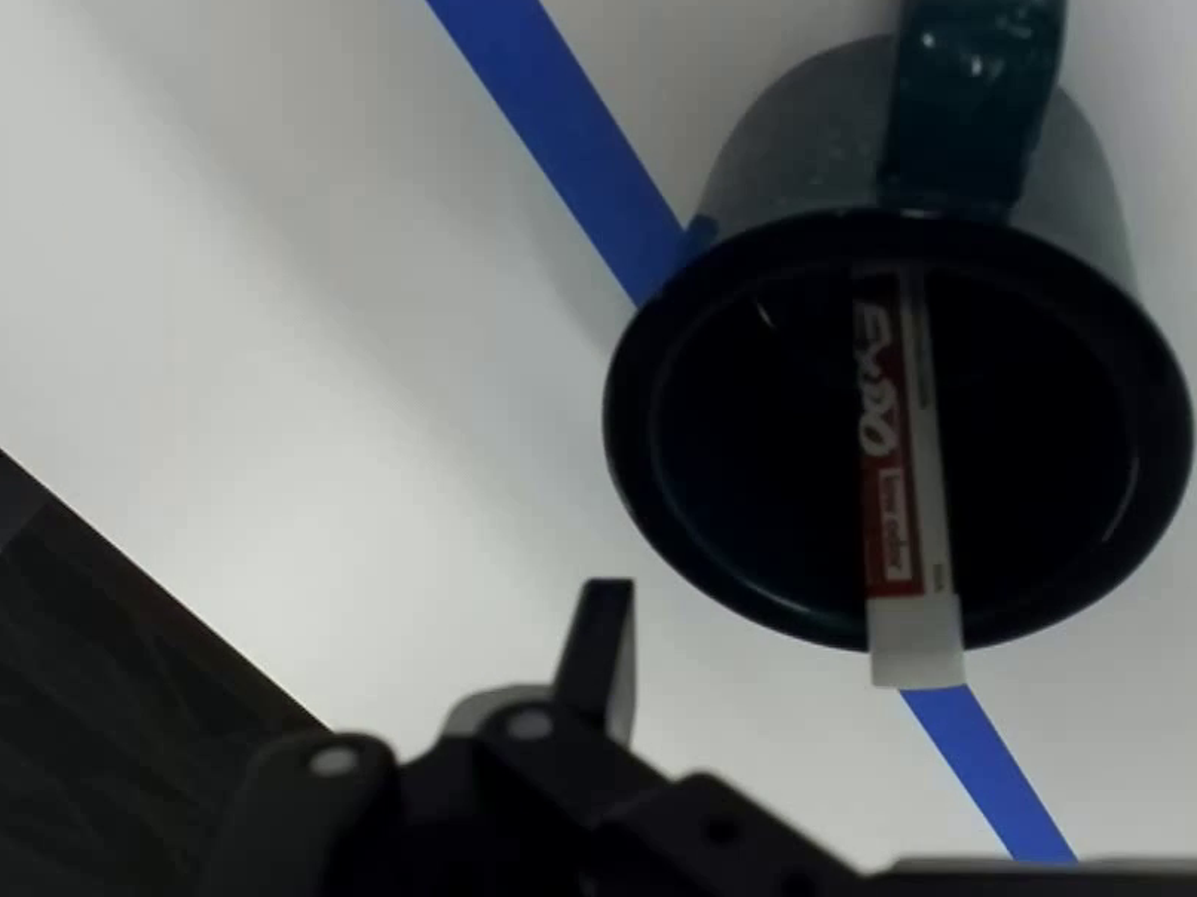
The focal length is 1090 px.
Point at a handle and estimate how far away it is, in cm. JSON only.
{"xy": [983, 8], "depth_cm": 16.0}
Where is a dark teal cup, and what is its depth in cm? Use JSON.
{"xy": [911, 156], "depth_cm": 17.0}
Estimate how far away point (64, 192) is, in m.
0.30
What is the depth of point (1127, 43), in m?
0.23
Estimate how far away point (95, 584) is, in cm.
192.1
